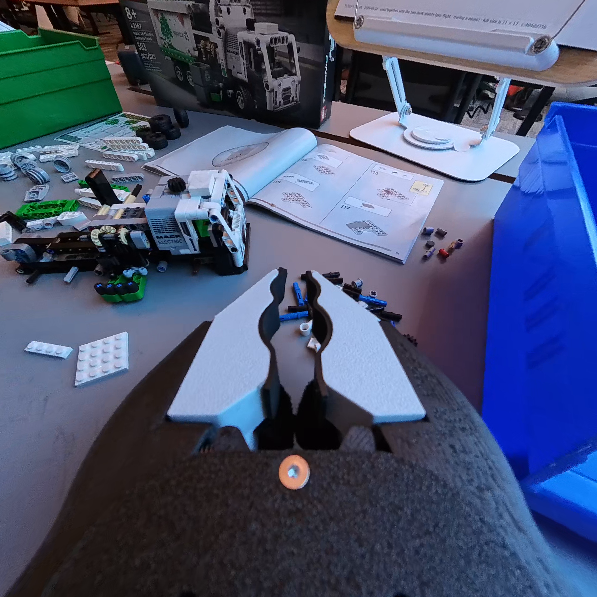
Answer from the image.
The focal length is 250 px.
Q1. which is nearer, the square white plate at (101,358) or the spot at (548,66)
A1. square white plate at (101,358)

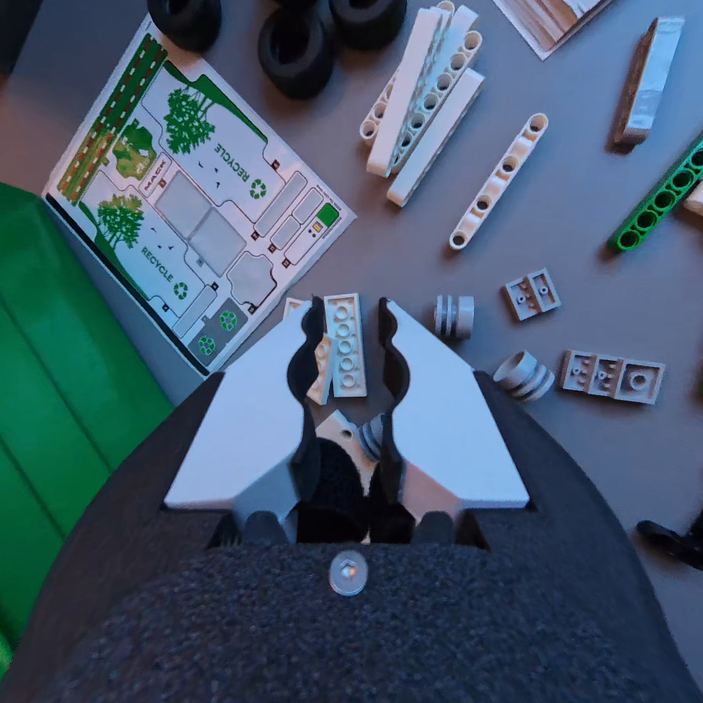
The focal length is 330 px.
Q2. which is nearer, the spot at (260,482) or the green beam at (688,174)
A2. spot at (260,482)

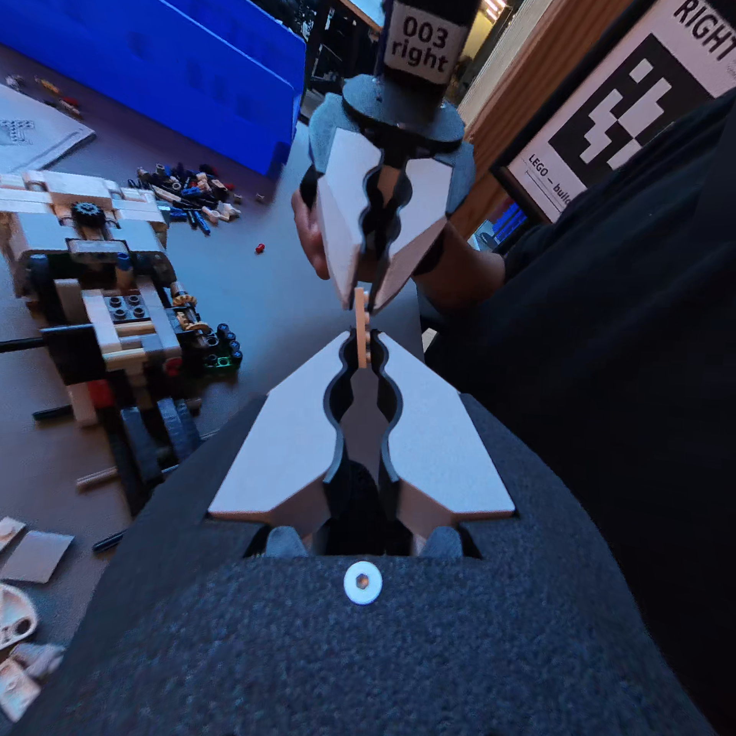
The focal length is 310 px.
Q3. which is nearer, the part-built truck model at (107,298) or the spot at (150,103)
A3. part-built truck model at (107,298)

